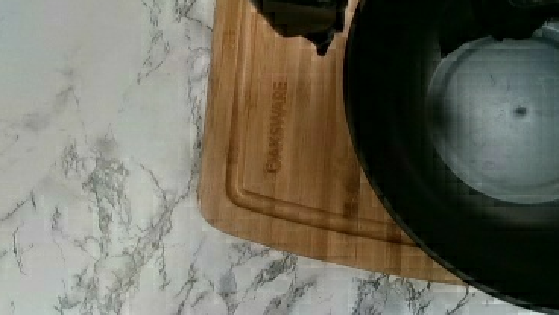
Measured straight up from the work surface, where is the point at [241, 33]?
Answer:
around 1.9 cm
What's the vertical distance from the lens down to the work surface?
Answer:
around 26.1 cm
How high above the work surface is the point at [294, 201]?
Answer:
around 1.9 cm
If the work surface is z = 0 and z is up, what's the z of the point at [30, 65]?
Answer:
around 0.0 cm
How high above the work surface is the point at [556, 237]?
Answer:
around 2.2 cm
